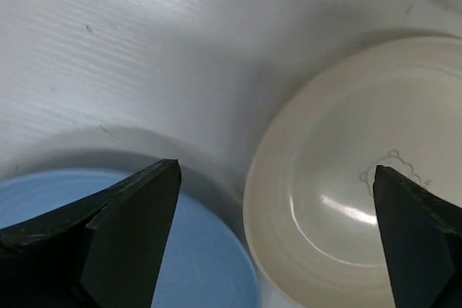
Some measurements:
**Question:** How much left-right adjustment before the fingers are lined up with the light blue plate at pixel (185, 293)?
**Answer:** 6.3 cm to the left

**Question:** How far is the light blue plate at pixel (185, 293) from where the picture was taken?
**Answer:** Around 25.9 cm

